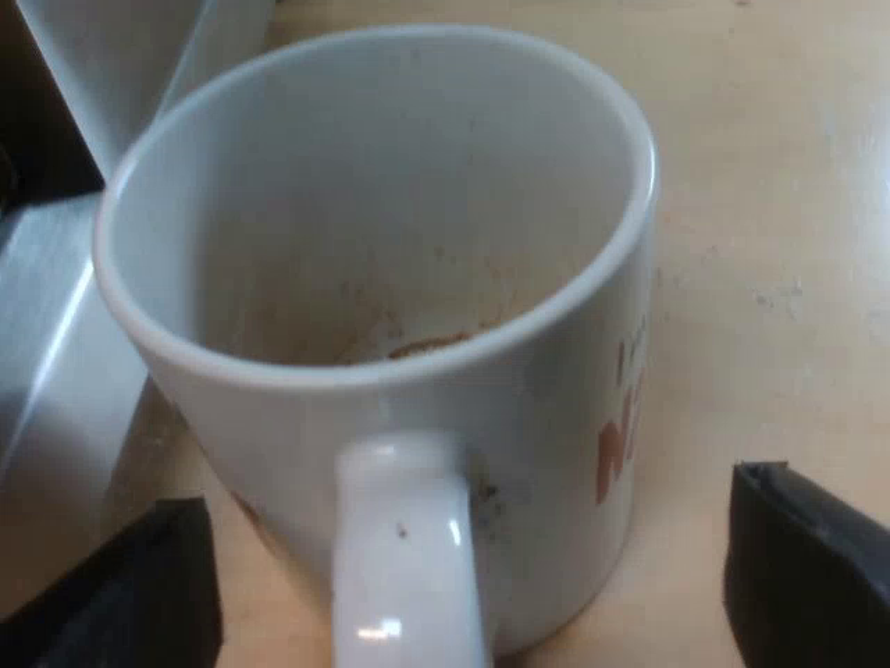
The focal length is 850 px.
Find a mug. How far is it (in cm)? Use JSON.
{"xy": [371, 253], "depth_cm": 17.9}
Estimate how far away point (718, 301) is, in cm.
22.7
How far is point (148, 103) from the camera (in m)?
0.220
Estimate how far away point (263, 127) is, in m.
0.153
